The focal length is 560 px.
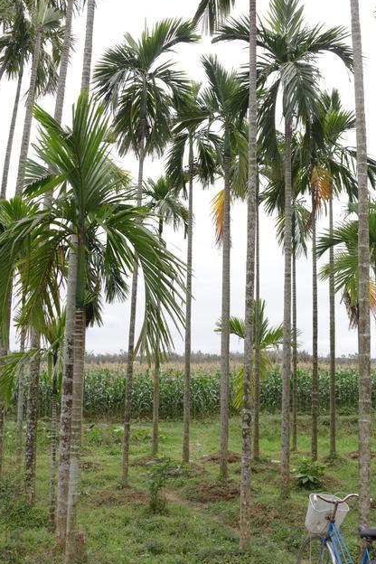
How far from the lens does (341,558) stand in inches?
198

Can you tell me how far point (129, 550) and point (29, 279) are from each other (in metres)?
3.81

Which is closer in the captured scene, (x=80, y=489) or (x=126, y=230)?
(x=126, y=230)

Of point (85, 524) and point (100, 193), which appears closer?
point (100, 193)

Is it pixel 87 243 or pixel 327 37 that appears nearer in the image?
pixel 87 243

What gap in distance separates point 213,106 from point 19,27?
4508mm

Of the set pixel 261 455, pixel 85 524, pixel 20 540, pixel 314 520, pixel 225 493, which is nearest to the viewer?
pixel 314 520

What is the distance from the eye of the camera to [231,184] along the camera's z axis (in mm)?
13200

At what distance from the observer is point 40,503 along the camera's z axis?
9.41 meters

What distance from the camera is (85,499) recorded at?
1038 centimetres

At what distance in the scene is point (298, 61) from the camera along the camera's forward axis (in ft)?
29.2

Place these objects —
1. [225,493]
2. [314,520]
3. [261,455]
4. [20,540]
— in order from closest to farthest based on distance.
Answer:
[314,520] < [20,540] < [225,493] < [261,455]

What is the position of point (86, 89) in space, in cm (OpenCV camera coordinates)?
(-118, -224, 656)

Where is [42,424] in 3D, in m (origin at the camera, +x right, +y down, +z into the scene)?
(-5.14, 5.03, 20.11)

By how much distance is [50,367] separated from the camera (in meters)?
7.95

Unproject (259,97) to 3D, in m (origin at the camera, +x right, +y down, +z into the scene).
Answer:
(1.35, -3.46, 10.37)

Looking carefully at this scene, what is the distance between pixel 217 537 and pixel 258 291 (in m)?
8.11

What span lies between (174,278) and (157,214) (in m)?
0.62

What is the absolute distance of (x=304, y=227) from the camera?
53.1 feet

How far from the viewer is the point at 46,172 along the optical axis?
18.3ft

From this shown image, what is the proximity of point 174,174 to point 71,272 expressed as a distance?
8823mm

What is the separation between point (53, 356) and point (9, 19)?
319 inches

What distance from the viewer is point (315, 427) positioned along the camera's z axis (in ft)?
44.1
